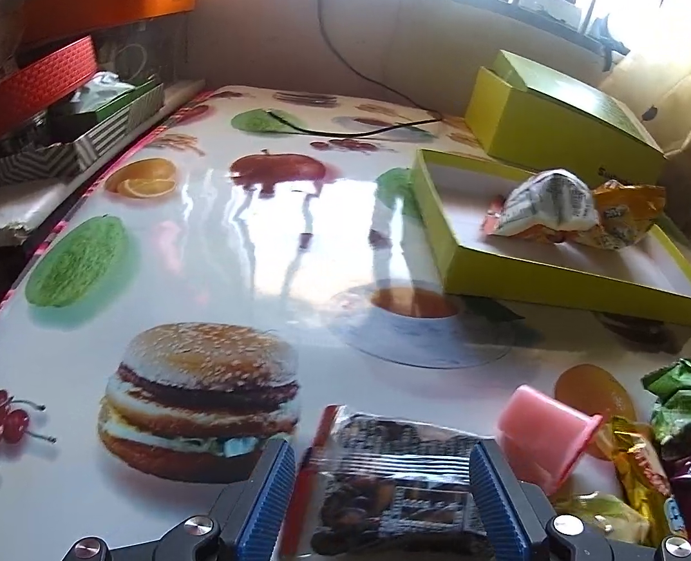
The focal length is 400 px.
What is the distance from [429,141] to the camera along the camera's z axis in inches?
17.85

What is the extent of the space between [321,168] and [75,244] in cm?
21.2

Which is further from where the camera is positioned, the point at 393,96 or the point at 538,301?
the point at 393,96

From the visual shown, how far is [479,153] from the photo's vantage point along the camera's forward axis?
0.458m

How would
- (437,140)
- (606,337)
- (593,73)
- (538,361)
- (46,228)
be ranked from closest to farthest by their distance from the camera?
(538,361), (606,337), (46,228), (437,140), (593,73)

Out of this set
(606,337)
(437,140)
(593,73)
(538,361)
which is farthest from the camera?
(593,73)

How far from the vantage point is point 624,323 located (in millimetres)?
247

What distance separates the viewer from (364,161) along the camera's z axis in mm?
371

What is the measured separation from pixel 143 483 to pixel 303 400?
0.080m

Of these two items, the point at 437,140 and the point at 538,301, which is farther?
the point at 437,140

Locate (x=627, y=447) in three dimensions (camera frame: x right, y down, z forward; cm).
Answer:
(14.0, 7.8, 14.7)

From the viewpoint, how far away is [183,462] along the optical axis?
0.139 metres

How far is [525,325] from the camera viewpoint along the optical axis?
226 millimetres

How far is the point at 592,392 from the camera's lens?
0.191 meters

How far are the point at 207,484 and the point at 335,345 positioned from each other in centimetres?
9.1

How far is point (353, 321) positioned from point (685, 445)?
0.655ft

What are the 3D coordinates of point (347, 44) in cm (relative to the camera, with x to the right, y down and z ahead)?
(-0.5, -41.2, 59.9)

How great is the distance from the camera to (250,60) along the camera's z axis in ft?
2.029

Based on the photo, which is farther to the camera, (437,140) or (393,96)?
(393,96)

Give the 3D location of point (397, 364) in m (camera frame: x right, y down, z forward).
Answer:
(0.026, 0.041, 0.190)

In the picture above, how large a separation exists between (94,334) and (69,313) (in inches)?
1.08

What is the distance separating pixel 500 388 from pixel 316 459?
0.103m

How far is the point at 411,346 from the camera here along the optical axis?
200 mm
